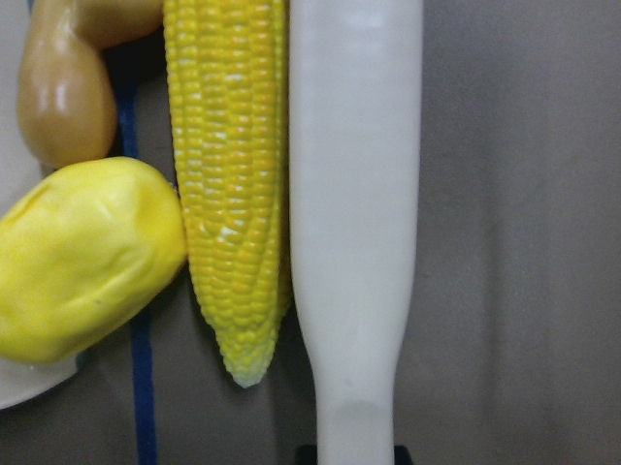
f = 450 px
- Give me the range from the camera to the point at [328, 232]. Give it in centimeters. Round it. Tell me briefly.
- The point at [328, 232] is at a depth of 11 centimeters.
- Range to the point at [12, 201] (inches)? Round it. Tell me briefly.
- The camera is separated from the point at [12, 201] by 8 inches.
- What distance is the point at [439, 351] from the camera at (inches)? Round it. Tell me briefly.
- The range from the camera to the point at [439, 351] is 8 inches.
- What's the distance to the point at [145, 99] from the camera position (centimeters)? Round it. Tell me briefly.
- The point at [145, 99] appears at a camera distance of 20 centimeters.
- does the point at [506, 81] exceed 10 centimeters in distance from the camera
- Yes
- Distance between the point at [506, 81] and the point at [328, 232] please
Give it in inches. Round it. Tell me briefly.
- The 3D distance between the point at [506, 81] and the point at [328, 232] comes to 5 inches.
